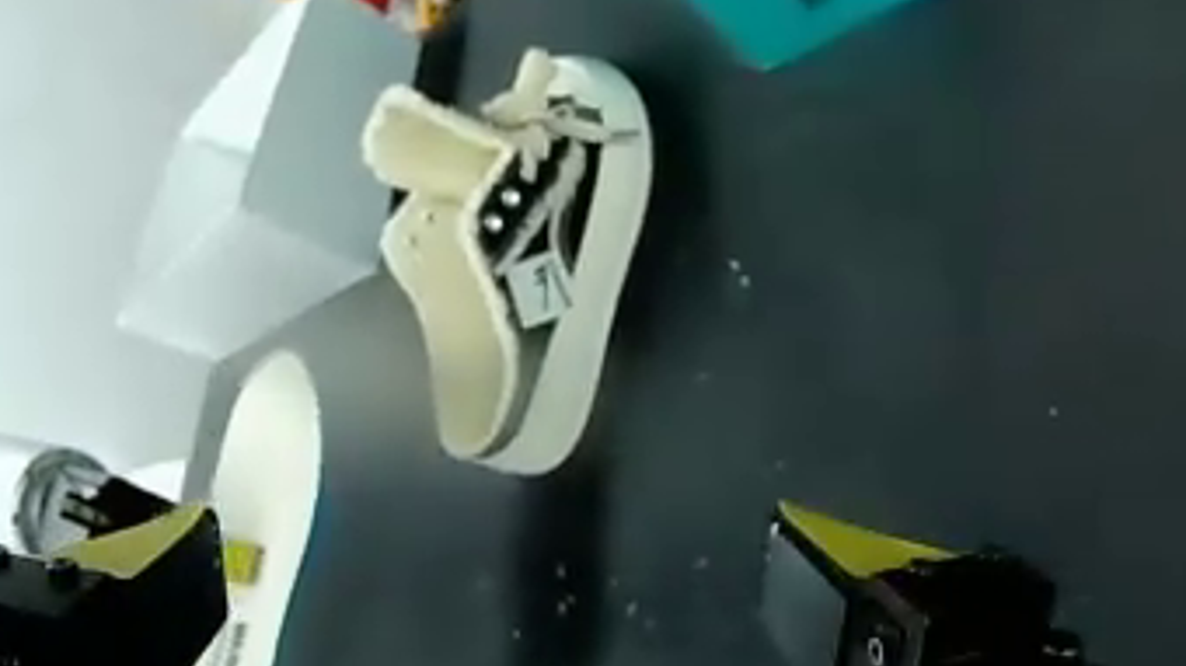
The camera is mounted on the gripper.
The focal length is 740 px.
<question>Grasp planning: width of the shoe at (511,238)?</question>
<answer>13.7 centimeters</answer>
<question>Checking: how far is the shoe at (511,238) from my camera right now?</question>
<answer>37.8 centimeters</answer>
